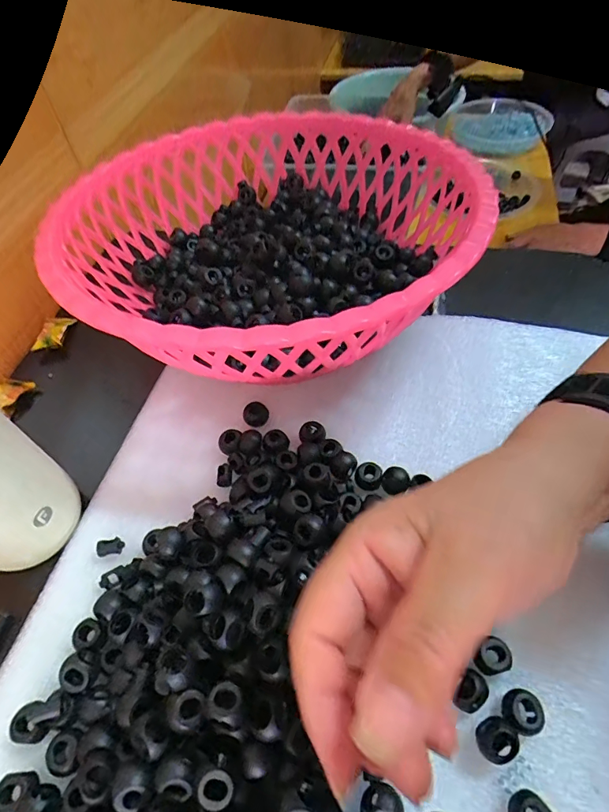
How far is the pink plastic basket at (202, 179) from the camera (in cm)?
34.9
